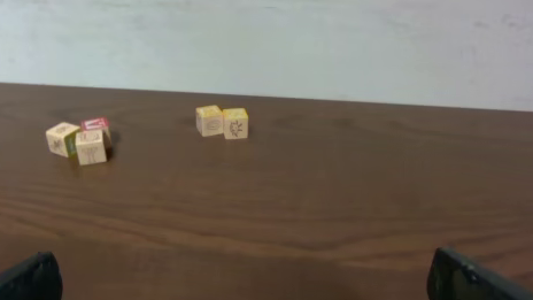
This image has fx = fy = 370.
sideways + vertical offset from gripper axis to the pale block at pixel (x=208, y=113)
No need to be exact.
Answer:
Left 39 mm and down 92 mm.
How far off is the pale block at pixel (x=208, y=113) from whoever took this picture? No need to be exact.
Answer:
485 mm.
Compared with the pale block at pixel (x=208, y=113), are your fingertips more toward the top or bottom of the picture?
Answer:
Bottom.
